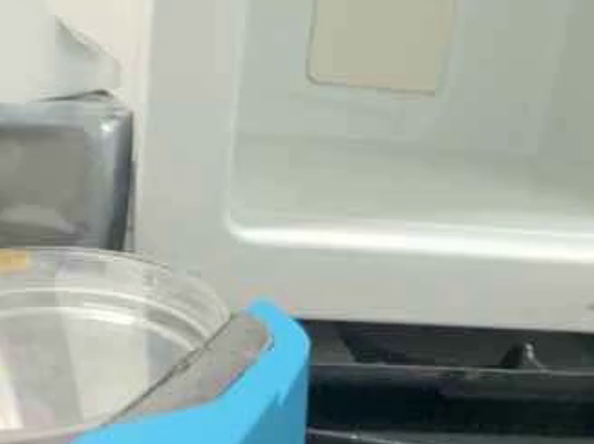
Operator: Seen from the camera, which is farther off, the point at x=276, y=90 or the point at x=269, y=264? Answer in a sentence.
Robot: The point at x=276, y=90 is deeper.
Operator: Let me know the depth of the point at x=201, y=415. Answer in a sentence.
Robot: That's 90 mm.
Operator: Of the two, the point at x=490, y=362 and the point at x=218, y=6, which is closest to the camera? Tell me briefly.
Robot: Closer: the point at x=218, y=6
